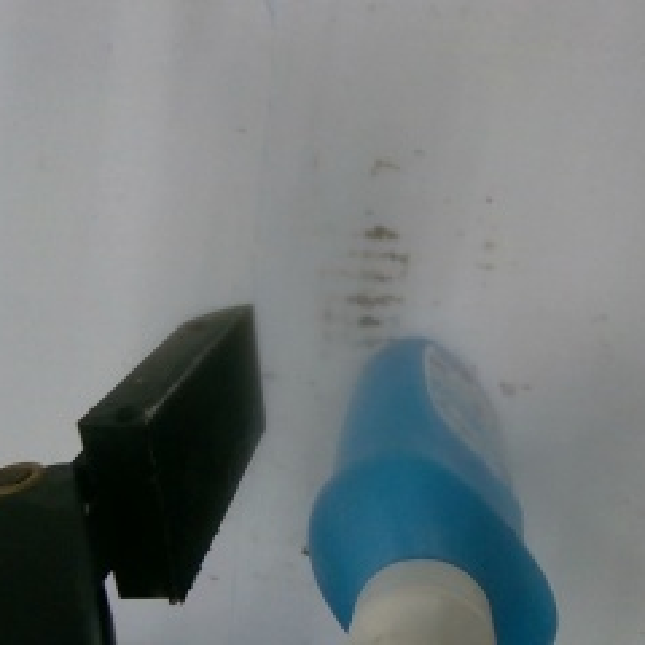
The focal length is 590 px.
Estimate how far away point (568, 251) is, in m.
0.291
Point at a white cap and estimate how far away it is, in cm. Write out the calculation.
Pixel: (420, 603)
Opposite edges: (358, 602), (487, 602)
Size in pixels = 487 - 358 = 129 px
Physical size ≈ 2.8 cm
Distance from the camera = focal length * physical size / size in pixels = 590 * 2.8 / 129 = 12.8 cm
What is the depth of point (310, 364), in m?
0.305
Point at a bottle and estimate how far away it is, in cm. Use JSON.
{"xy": [425, 568], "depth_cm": 13.0}
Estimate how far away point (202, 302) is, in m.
0.301
